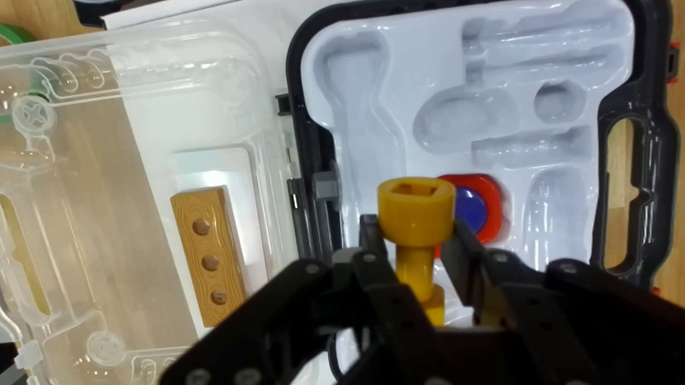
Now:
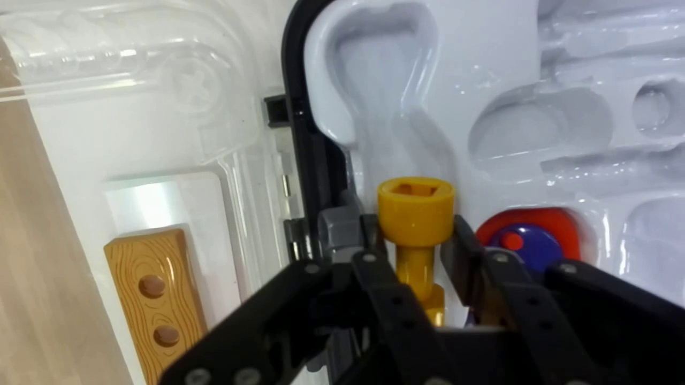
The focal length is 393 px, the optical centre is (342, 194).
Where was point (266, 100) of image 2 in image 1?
[277, 97]
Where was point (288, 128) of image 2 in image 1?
[290, 116]
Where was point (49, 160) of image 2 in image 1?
[135, 138]
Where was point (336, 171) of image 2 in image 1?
[325, 146]
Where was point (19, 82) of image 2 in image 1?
[118, 86]
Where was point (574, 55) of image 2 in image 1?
[493, 64]
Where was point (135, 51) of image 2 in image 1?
[193, 64]
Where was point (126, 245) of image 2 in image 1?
[184, 197]
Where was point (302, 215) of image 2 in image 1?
[299, 176]
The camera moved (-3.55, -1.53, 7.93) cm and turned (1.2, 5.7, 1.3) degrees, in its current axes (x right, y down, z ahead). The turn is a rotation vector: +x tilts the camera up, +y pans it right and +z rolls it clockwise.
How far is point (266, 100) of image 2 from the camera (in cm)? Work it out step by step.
In image 1: (277, 97)
Lens distortion: small
With the camera's turn undone = (277, 97) rotated by (-1.2, -5.7, -1.3) degrees = (234, 106)
Parallax in x = 234 − 266 = -32 px
Pixels from centre = 234 − 342 = -108 px
Depth = (focal length × move right − pixels from centre × move ahead) ÷ parallax = (393 × (-3.55) − (-108) × 7.93) ÷ (-32) = (-1395.15 − (-856.44)) ÷ (-32) = -538.71 ÷ (-32) = 16.8 cm
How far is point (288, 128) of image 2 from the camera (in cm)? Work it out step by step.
In image 1: (290, 116)
Lens distortion: small
With the camera's turn undone = (290, 116) rotated by (-1.2, -5.7, -1.3) degrees = (248, 125)
Parallax in x = 248 − 288 = -40 px
Pixels from centre = 248 − 342 = -94 px
Depth = (focal length × move right − pixels from centre × move ahead) ÷ parallax = (393 × (-3.55) − (-94) × 7.93) ÷ (-40) = (-1395.15 − (-745.42)) ÷ (-40) = -649.73 ÷ (-40) = 16.2 cm
